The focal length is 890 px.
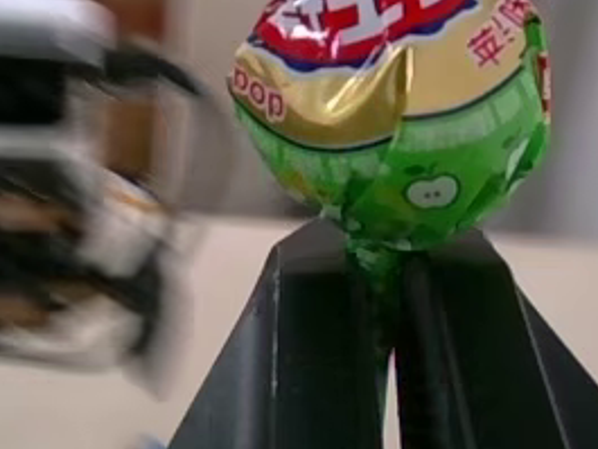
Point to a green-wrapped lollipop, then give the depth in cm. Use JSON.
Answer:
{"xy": [393, 89], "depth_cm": 7.1}

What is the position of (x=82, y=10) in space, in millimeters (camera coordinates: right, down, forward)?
(-73, -72, 296)

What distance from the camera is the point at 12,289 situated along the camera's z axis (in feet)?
1.07

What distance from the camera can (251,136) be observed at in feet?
0.26

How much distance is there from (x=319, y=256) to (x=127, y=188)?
0.898ft

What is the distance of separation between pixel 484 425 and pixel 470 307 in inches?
0.42

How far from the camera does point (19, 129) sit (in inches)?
11.68

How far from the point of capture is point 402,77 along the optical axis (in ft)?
0.23

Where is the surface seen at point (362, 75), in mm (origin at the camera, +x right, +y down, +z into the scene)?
(5, -12, 72)

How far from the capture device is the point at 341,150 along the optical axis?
0.07 metres

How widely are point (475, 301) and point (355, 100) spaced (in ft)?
0.06

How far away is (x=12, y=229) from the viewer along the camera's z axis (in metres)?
0.31

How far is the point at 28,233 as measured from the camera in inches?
12.44

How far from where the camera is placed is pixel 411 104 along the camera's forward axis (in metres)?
0.07
